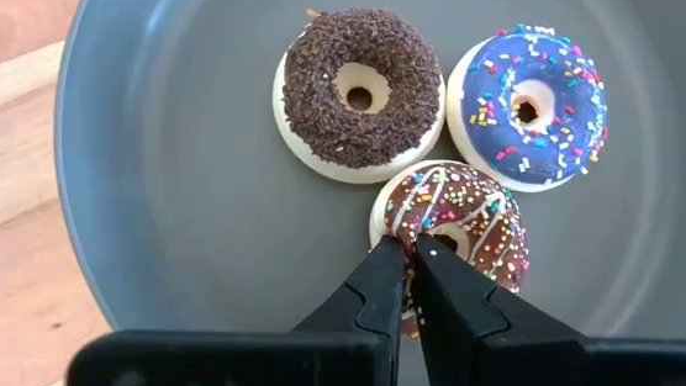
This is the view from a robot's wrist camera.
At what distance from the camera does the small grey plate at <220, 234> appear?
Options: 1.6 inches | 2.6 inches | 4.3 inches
4.3 inches
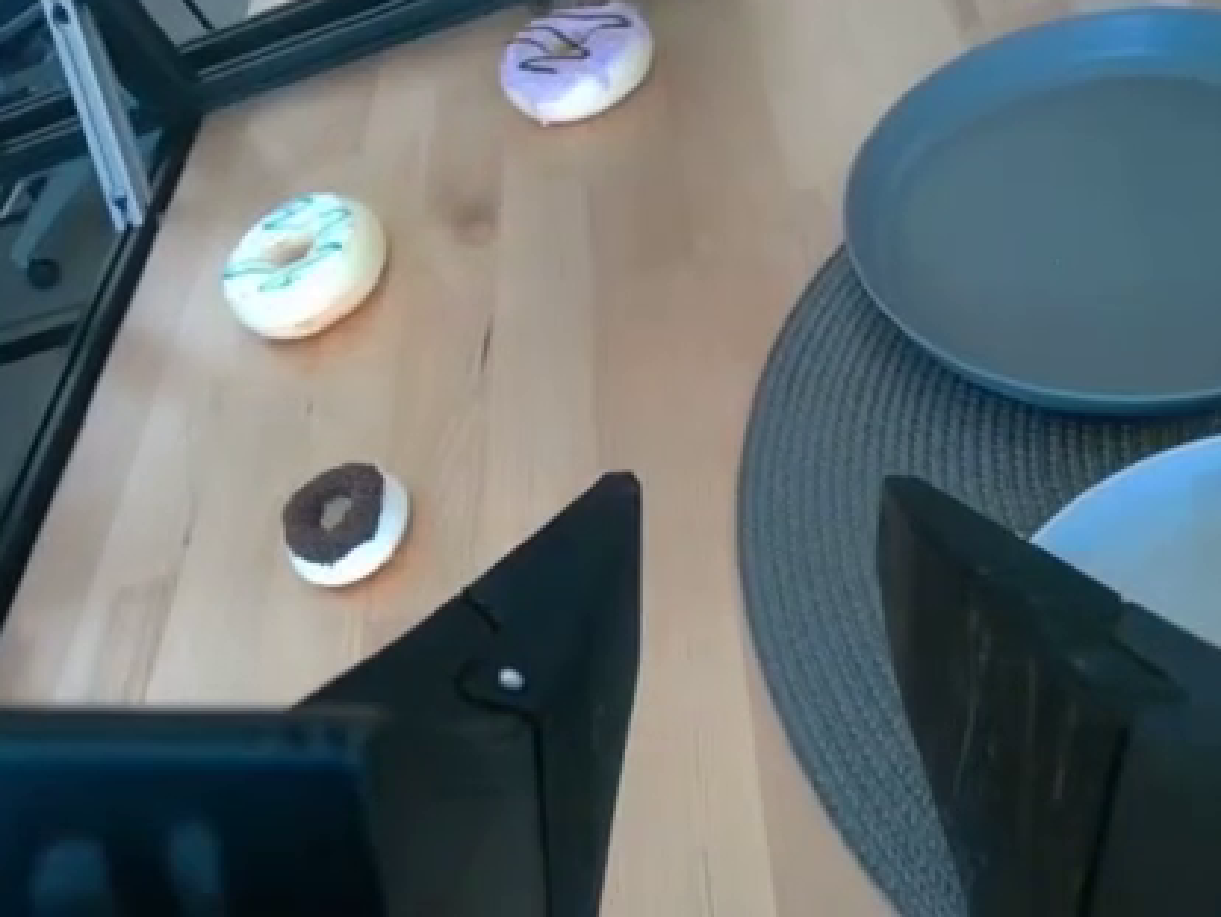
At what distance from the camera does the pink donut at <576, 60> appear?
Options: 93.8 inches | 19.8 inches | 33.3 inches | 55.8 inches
19.8 inches
